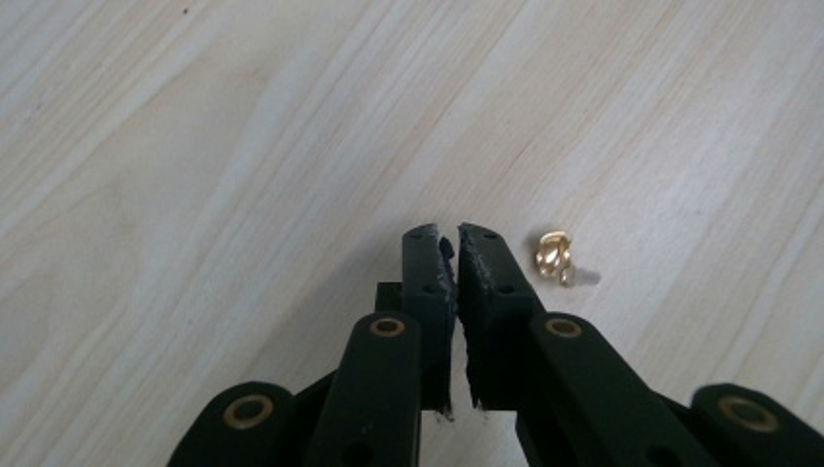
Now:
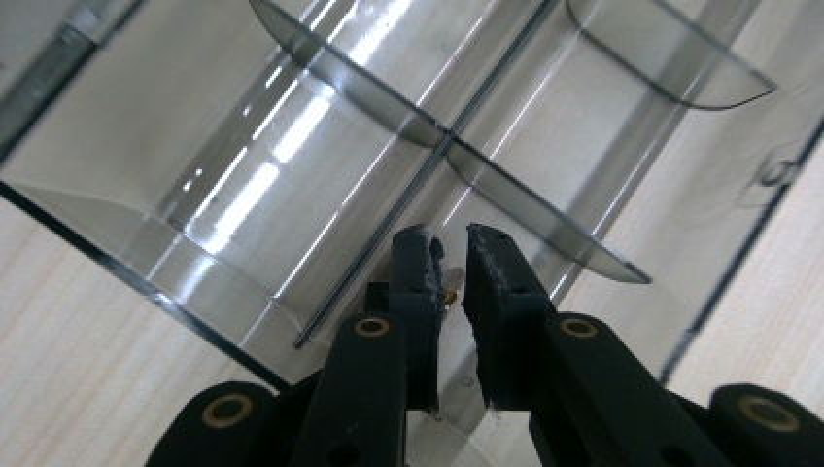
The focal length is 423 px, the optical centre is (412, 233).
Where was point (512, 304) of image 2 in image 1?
on the gripper
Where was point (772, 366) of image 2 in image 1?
out of view
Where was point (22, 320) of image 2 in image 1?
out of view
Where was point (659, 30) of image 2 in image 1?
out of view
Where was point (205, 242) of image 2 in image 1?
out of view
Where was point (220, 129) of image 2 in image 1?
out of view
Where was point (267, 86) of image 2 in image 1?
out of view
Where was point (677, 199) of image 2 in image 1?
out of view
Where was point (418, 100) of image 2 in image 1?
out of view
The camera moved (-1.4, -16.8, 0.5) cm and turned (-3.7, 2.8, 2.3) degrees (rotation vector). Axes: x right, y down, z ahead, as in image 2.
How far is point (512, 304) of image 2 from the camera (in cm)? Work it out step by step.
In image 1: it moves with the camera, so can't triangulate
Depth by eye ≈ 7.3 cm
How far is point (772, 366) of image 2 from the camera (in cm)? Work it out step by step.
In image 1: out of view, so can't triangulate
Depth by eye ≈ 12.9 cm
